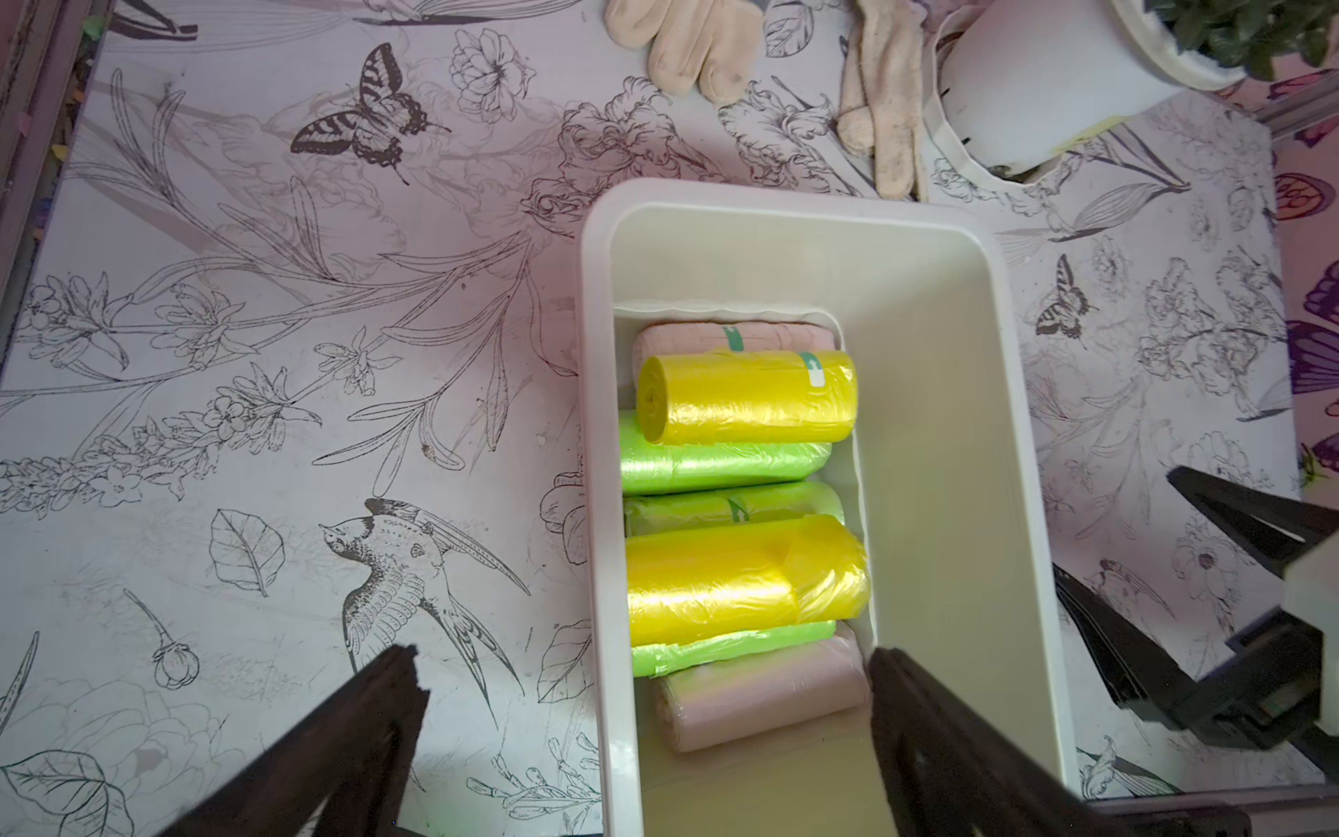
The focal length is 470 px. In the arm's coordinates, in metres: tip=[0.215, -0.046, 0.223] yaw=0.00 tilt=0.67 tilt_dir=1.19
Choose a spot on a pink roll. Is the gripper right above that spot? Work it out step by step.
Pink roll: pixel (722, 702)
Where the gripper would land: (592, 600)
Offset right in the picture: about 0.094 m
Offset up in the picture: about -0.080 m
Picture right, in the arm's axes = (cos(yaw), sin(yaw)) = (cos(0.00), sin(0.00)) = (1.000, 0.000)
Picture up, in the arm's axes = (-sin(yaw), cos(yaw)) = (0.000, 1.000)
Move = offset right * picture right + offset up * picture up = 0.094 * (1.000, 0.000) + (-0.080) * (0.000, 1.000) = (0.094, -0.080) m
Target = tip + move = (0.215, -0.046) + (0.094, -0.080) = (0.309, -0.126) m
Distance to move = sqrt(0.094^2 + (-0.080)^2) = 0.123 m
Lined up (within 0.02 m)? 0.123 >= 0.02, so no
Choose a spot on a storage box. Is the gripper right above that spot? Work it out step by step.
Storage box: pixel (895, 274)
Where the gripper would land: (592, 600)
Offset right in the picture: about 0.174 m
Offset up in the picture: about 0.144 m
Picture right, in the arm's axes = (cos(yaw), sin(yaw)) = (cos(0.00), sin(0.00)) = (1.000, 0.000)
Picture up, in the arm's axes = (-sin(yaw), cos(yaw)) = (0.000, 1.000)
Move = offset right * picture right + offset up * picture up = 0.174 * (1.000, 0.000) + 0.144 * (0.000, 1.000) = (0.174, 0.144) m
Target = tip + move = (0.215, -0.046) + (0.174, 0.144) = (0.389, 0.098) m
Distance to move = sqrt(0.174^2 + 0.144^2) = 0.226 m
Lined up (within 0.02 m)? 0.226 >= 0.02, so no
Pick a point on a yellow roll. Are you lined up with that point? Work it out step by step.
Yellow roll: pixel (718, 396)
Where the gripper would land: (592, 600)
Offset right in the picture: about 0.075 m
Offset up in the picture: about 0.079 m
Picture right, in the arm's axes = (cos(yaw), sin(yaw)) = (cos(0.00), sin(0.00)) = (1.000, 0.000)
Picture up, in the arm's axes = (-sin(yaw), cos(yaw)) = (0.000, 1.000)
Move = offset right * picture right + offset up * picture up = 0.075 * (1.000, 0.000) + 0.079 * (0.000, 1.000) = (0.075, 0.079) m
Target = tip + move = (0.215, -0.046) + (0.075, 0.079) = (0.290, 0.033) m
Distance to move = sqrt(0.075^2 + 0.079^2) = 0.109 m
Lined up (within 0.02 m)? 0.109 >= 0.02, so no
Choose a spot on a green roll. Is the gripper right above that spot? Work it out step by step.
Green roll: pixel (662, 469)
Where the gripper would land: (592, 600)
Offset right in the picture: about 0.055 m
Offset up in the picture: about 0.044 m
Picture right, in the arm's axes = (cos(yaw), sin(yaw)) = (cos(0.00), sin(0.00)) = (1.000, 0.000)
Picture up, in the arm's axes = (-sin(yaw), cos(yaw)) = (0.000, 1.000)
Move = offset right * picture right + offset up * picture up = 0.055 * (1.000, 0.000) + 0.044 * (0.000, 1.000) = (0.055, 0.044) m
Target = tip + move = (0.215, -0.046) + (0.055, 0.044) = (0.270, -0.002) m
Distance to move = sqrt(0.055^2 + 0.044^2) = 0.070 m
Lined up (within 0.02 m)? 0.070 >= 0.02, so no
